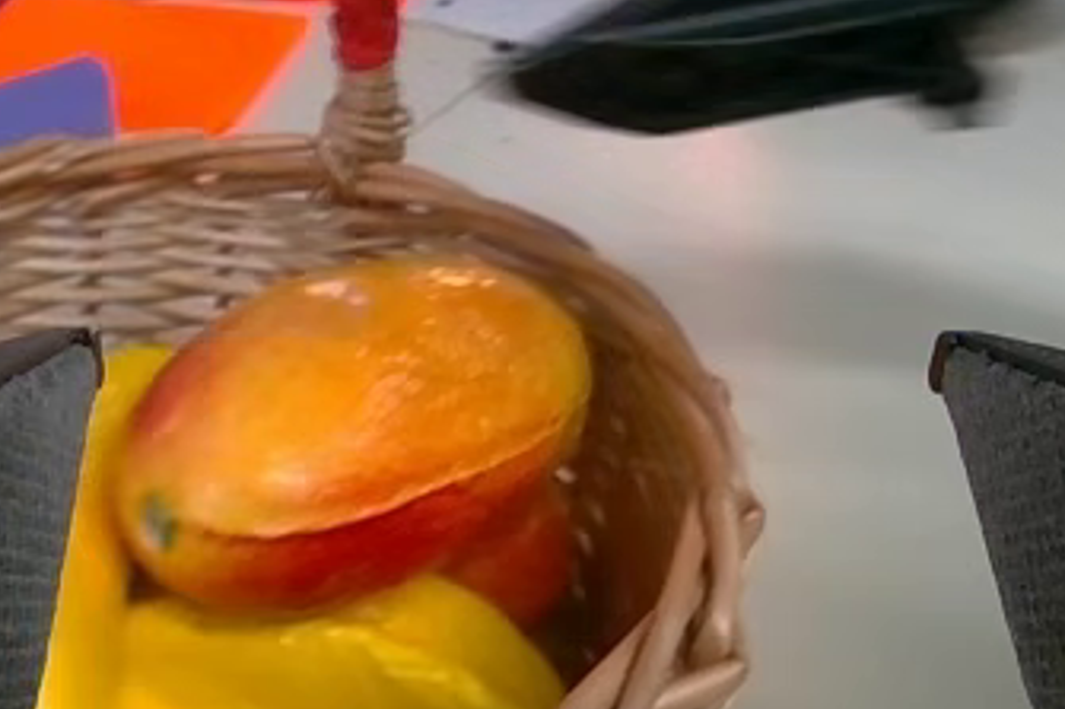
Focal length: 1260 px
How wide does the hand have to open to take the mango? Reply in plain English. 8.0 cm
